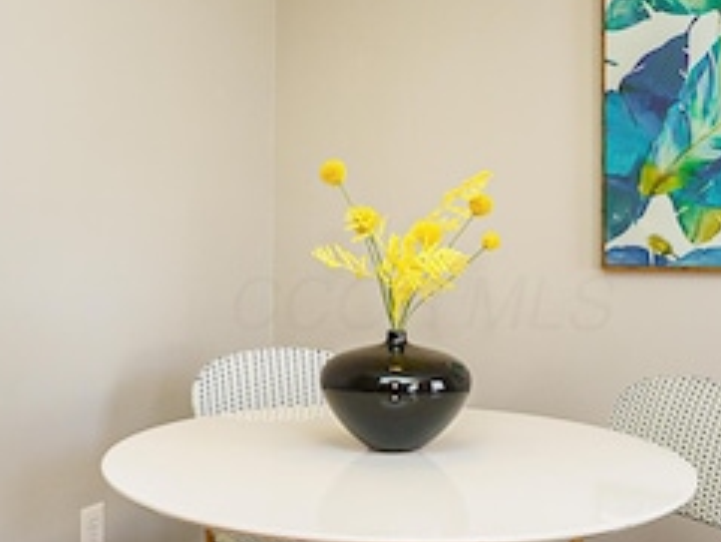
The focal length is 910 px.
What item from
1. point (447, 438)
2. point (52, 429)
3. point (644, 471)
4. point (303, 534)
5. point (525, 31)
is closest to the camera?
point (303, 534)

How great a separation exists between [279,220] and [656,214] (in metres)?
1.30

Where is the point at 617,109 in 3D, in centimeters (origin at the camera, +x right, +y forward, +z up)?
(77, 269, 48)

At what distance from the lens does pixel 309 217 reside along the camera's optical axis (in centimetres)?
320

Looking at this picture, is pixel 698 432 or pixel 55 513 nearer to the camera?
pixel 698 432

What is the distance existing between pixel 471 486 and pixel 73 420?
1.31m

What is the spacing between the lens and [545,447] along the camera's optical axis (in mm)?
1823

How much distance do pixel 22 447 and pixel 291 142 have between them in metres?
1.42

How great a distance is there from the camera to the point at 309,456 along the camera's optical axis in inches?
67.8

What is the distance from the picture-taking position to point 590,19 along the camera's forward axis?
276 cm

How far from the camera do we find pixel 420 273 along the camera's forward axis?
1762 millimetres

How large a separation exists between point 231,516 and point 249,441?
1.70ft

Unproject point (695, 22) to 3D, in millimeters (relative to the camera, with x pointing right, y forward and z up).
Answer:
(963, 2580, 709)

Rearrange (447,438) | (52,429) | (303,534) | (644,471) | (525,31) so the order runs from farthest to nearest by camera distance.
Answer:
1. (525,31)
2. (52,429)
3. (447,438)
4. (644,471)
5. (303,534)

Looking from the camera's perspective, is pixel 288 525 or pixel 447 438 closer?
pixel 288 525

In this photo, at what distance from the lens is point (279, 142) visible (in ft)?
10.7

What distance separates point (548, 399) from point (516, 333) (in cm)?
23

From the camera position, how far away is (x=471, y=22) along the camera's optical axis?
2.94 m

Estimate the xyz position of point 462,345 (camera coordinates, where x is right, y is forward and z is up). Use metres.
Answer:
(0.34, 2.96, -0.25)

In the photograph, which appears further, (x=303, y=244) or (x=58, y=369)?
(x=303, y=244)

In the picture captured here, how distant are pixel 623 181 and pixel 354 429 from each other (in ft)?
4.46

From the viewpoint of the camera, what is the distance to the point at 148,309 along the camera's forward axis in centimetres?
271

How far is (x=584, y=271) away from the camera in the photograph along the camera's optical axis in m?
2.78
